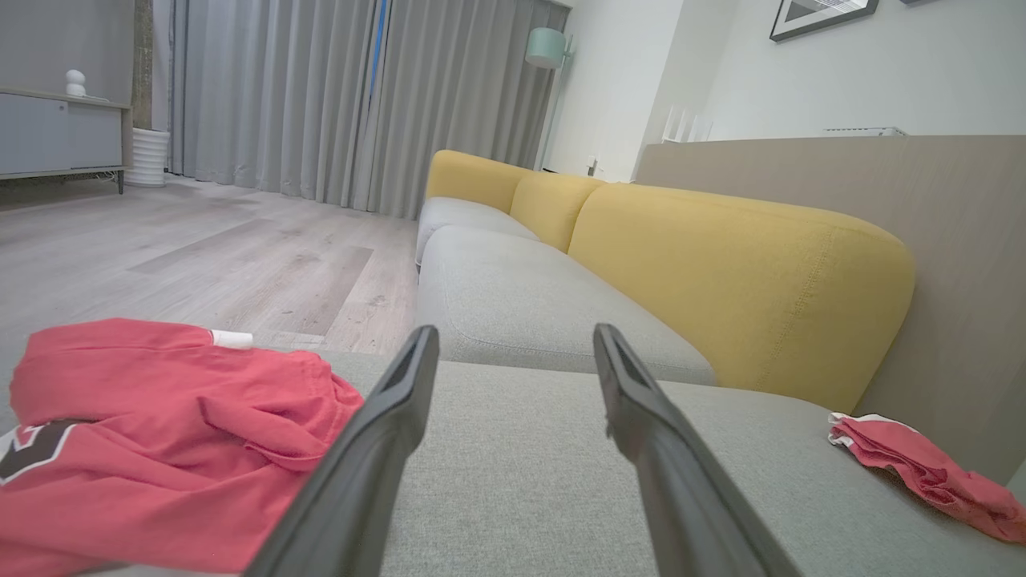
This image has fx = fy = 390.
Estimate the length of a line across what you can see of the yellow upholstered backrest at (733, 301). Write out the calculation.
True span: about 41.1 cm
Endpoints: (717, 377), (755, 200)
Span in pixels = sqrt((755 - 717)^2 + (377 - 200)^2) = 181 px
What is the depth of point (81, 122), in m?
1.744
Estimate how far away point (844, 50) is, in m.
1.238
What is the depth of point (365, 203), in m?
3.398
